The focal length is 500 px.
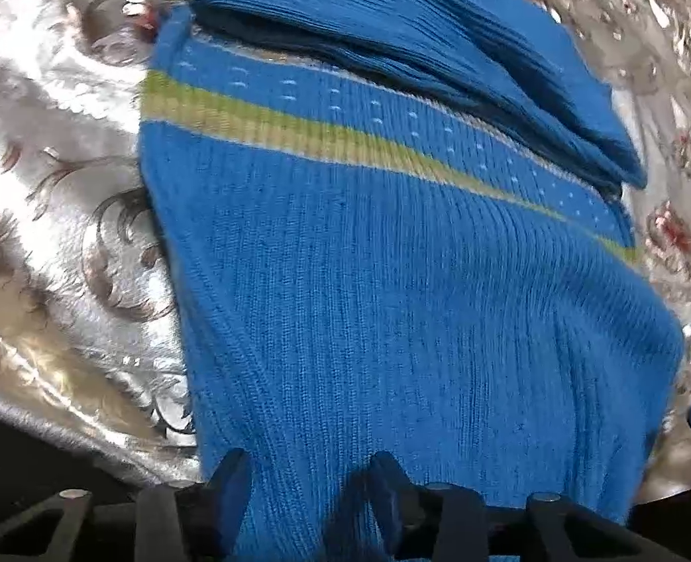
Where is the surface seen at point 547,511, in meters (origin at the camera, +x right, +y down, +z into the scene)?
(0.043, 0.046, 0.088)

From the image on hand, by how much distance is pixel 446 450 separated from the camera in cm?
17.8

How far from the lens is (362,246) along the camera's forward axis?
0.190m

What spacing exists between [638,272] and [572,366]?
0.136m

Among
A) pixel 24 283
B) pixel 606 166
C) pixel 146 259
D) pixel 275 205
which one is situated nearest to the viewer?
pixel 24 283

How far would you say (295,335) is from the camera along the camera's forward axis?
0.166 metres

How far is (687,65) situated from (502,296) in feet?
2.757

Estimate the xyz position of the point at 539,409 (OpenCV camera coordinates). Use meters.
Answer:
(0.089, 0.056, 0.208)

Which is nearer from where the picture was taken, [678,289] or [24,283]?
[24,283]

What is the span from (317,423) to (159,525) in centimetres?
8.6

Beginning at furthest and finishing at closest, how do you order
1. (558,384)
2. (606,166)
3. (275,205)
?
(606,166) > (558,384) > (275,205)

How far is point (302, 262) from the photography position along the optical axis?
7.06 inches

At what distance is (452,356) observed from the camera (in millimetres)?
194

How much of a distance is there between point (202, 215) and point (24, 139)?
7.5 cm

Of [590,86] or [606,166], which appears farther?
[590,86]

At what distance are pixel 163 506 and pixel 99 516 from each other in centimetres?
1.3

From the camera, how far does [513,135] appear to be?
0.918ft

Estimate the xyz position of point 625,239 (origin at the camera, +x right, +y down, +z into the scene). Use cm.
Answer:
(19.9, -3.5, 31.2)

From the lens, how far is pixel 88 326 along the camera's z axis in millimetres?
148

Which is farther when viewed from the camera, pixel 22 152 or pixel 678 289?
pixel 678 289

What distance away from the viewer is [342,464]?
0.156 meters

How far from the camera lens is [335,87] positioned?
223 millimetres

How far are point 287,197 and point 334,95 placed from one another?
6.6cm
